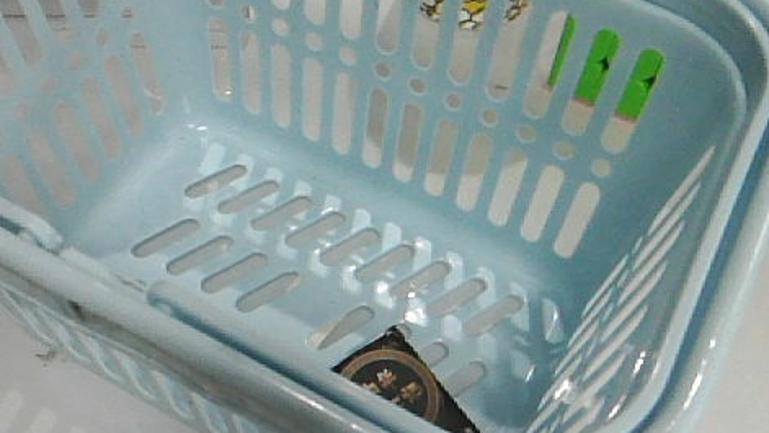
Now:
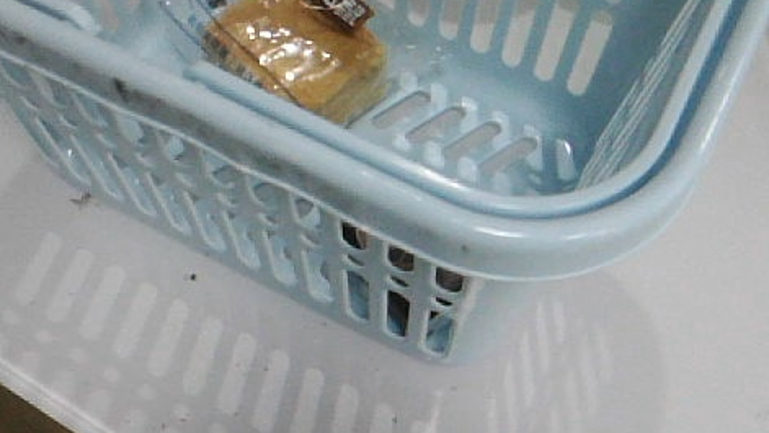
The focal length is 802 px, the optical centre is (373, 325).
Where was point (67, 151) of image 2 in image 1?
[32, 316]
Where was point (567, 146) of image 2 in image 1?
[554, 306]
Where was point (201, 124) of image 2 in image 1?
[162, 352]
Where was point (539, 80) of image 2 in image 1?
[525, 241]
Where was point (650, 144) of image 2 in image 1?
[647, 386]
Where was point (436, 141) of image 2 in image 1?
[420, 297]
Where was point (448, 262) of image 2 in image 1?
out of view
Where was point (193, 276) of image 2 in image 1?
out of view
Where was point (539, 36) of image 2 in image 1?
[526, 202]
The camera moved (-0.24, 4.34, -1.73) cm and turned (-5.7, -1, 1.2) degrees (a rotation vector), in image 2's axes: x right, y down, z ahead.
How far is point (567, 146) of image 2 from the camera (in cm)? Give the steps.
Match in image 1: (554, 306)
Lens distortion: small
Corrected for the turn = (554, 306) rotated by (5.7, 1, -1.2) degrees = (569, 221)
Shift in y = 221 − 146 = 75 px
Pixels from centre = 221 − 325 = -104 px
Depth = (focal length × move down − pixels from centre × move ahead) ÷ shift = (802 × 4.34 − (-104) × (-1.73)) ÷ 75 = (3480.68 − 179.92) ÷ 75 = 3300.76 ÷ 75 = 44.0 cm
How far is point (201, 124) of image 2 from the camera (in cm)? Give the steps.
Match in image 1: (162, 352)
Lens distortion: small
Corrected for the turn = (162, 352) rotated by (5.7, 1, -1.2) degrees = (176, 276)
Shift in y = 276 − 124 = 152 px
Pixels from centre = 276 − 325 = -49 px
Depth = (focal length × move down − pixels from centre × move ahead) ÷ shift = (802 × 4.34 − (-49) × (-1.73)) ÷ 152 = (3480.68 − 84.77) ÷ 152 = 3395.91 ÷ 152 = 22.3 cm
